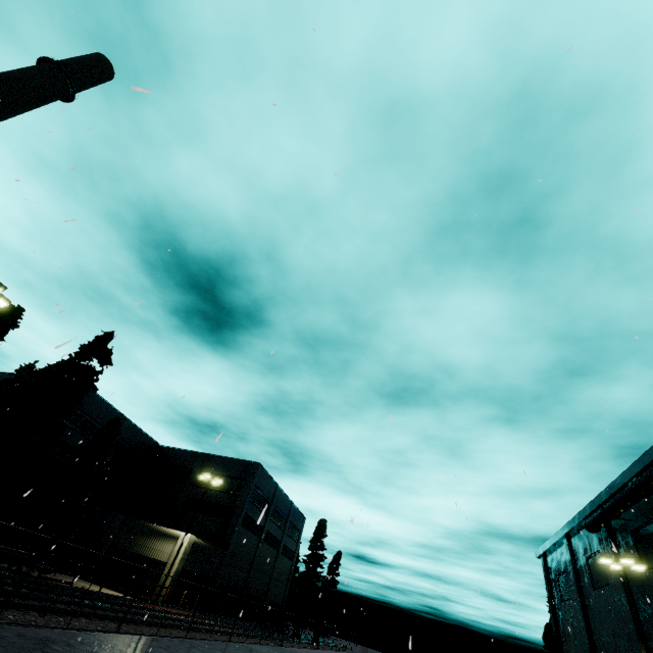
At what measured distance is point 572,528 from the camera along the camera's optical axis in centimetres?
3344

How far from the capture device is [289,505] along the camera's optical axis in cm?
5262

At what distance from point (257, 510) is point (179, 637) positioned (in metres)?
28.4

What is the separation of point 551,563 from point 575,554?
8.89 metres

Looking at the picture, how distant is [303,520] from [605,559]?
47062 mm

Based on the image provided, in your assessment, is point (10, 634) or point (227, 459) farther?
point (227, 459)

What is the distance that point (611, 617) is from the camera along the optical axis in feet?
91.1

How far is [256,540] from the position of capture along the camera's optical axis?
42.7 m

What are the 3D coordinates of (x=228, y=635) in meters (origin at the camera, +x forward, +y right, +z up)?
(21.58, -6.51, -20.40)

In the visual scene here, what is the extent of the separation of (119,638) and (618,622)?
3716cm

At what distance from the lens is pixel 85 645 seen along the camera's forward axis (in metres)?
9.47

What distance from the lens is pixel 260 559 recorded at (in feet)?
144

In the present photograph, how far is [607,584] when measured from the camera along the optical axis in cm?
2872

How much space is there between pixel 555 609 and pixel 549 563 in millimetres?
4583

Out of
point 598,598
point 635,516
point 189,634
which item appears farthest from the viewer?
point 598,598

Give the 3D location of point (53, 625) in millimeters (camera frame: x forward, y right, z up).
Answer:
(10570, -8836, -9695)

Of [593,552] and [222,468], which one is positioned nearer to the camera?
[593,552]

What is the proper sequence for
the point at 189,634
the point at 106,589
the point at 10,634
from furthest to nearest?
1. the point at 106,589
2. the point at 189,634
3. the point at 10,634

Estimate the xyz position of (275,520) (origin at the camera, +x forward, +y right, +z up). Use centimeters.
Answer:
(4841, -749, -2882)

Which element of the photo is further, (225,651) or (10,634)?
(225,651)

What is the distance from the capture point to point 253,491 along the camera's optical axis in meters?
41.8

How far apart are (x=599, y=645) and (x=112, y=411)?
55.2m

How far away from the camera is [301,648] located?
30.7 meters
